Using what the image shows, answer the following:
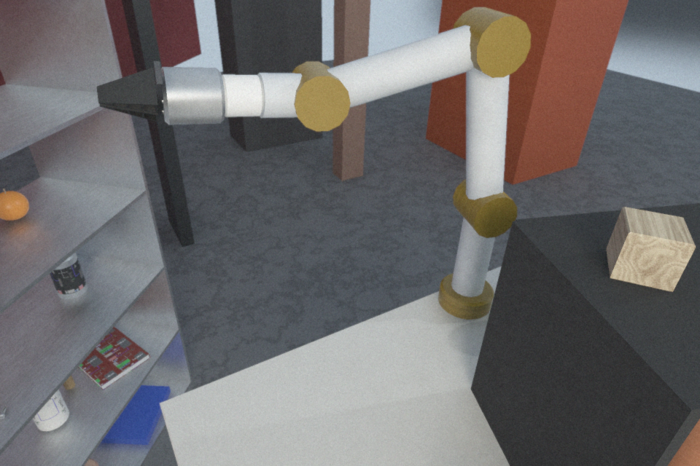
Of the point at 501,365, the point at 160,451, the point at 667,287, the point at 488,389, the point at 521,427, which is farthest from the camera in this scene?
the point at 160,451

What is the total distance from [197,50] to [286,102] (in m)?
5.194

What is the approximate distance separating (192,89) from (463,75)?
2.540m

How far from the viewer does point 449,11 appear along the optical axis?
8.925 ft

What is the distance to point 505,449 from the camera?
0.545 m

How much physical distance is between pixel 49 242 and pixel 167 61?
4.235 meters

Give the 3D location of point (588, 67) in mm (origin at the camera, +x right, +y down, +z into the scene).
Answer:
(1264, -881, 2487)

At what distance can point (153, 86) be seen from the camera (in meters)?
0.473

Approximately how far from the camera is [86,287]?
1.110 m

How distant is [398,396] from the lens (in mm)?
615

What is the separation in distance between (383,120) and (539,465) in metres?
3.220

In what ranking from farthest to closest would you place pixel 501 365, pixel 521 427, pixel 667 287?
1. pixel 501 365
2. pixel 521 427
3. pixel 667 287

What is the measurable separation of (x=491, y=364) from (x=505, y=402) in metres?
0.046

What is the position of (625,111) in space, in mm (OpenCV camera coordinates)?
(2257, -995, 3841)

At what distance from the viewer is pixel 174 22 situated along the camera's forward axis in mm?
4614

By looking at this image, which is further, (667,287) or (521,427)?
(521,427)

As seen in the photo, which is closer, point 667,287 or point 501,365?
point 667,287

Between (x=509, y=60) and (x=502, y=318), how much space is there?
11.42 inches

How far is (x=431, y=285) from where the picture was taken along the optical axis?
6.152 ft

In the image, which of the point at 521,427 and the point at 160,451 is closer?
the point at 521,427

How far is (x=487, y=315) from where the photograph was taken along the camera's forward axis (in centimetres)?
75.1

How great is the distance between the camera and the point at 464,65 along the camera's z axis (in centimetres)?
53.6

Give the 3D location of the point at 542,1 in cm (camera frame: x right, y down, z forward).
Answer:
(90.3, -108.8, 220.2)
